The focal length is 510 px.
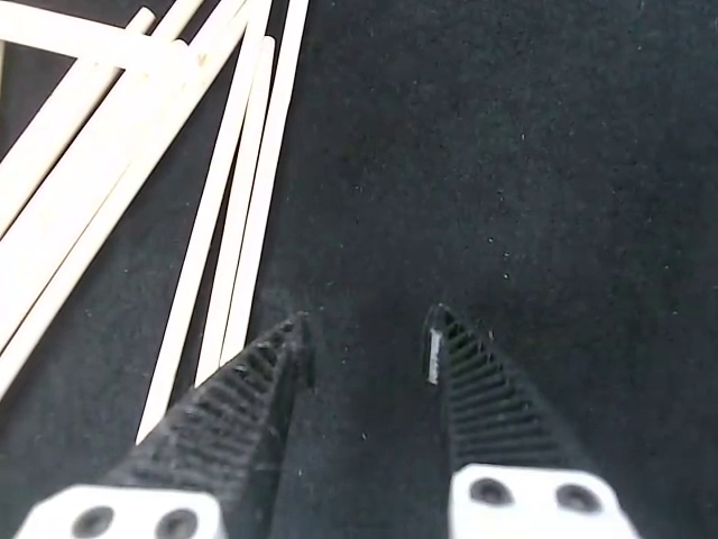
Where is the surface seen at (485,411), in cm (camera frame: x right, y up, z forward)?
(2.6, -2.9, 9.9)

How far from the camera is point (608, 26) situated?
170 millimetres

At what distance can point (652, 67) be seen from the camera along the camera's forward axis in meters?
0.169

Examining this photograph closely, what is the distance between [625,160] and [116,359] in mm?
171

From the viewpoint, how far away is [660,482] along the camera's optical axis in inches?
6.14

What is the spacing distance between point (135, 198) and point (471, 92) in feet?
0.365

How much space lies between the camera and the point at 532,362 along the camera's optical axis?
158mm

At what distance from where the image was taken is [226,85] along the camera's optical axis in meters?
0.161

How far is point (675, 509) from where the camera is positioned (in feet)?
0.510

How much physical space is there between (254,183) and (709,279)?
0.147 metres

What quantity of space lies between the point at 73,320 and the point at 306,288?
0.070 metres

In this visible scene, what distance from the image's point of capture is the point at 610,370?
0.159 metres

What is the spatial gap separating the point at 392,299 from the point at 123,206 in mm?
86

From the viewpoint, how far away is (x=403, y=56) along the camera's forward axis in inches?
6.52

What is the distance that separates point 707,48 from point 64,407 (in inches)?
9.23

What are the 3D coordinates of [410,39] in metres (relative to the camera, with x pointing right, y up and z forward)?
(0.019, 0.072, 0.166)

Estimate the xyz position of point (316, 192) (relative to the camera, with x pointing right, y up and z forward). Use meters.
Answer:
(-0.011, 0.022, 0.160)

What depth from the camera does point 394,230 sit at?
0.160m
